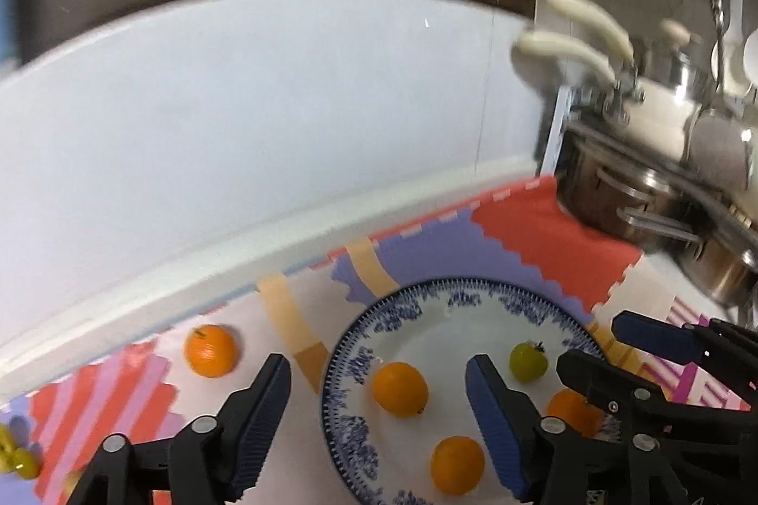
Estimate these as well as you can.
Input: narrower than 2.3 cm, the orange fruit @ x=400, y=389? Yes or no?
Output: no
Input: From the camera's point of view, is the blue-patterned white plate or the orange fruit @ x=400, y=389 farther away?
Output: the blue-patterned white plate
Input: Estimate the camera's range to the green fruit @ x=527, y=360.
Output: 21.1 cm
